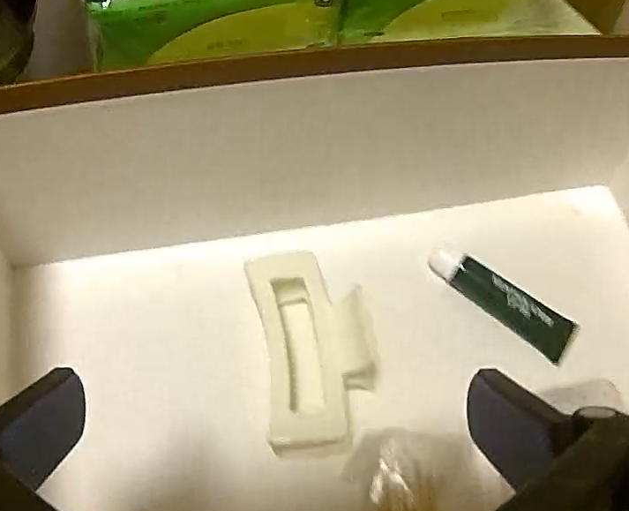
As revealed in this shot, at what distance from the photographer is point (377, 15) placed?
33.6cm

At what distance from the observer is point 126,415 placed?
0.274 metres

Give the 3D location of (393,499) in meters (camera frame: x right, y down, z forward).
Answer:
(0.031, 0.095, 0.242)

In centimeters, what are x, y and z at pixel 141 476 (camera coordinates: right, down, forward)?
(-7.2, 9.4, 26.1)

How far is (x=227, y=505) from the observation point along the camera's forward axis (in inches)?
10.13

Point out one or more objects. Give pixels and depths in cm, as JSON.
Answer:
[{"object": "white box", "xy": [291, 124], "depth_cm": 26.4}, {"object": "cream hair clip", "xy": [304, 354], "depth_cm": 27.9}, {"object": "tube", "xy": [503, 298], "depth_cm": 31.1}]

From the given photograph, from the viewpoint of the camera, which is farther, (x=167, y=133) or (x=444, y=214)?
(x=444, y=214)

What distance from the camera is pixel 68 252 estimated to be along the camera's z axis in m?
0.304

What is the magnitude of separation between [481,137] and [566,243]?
0.297ft

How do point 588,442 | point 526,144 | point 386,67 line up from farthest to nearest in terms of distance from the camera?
point 526,144
point 386,67
point 588,442

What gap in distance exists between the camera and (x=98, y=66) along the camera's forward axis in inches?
12.03

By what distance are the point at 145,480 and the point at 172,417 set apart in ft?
0.102

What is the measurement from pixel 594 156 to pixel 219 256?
209 mm

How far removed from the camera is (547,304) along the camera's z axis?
0.324 m

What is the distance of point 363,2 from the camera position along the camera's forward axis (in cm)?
32.7

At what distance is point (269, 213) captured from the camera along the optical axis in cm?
31.2

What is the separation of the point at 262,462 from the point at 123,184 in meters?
0.132

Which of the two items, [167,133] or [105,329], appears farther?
[105,329]
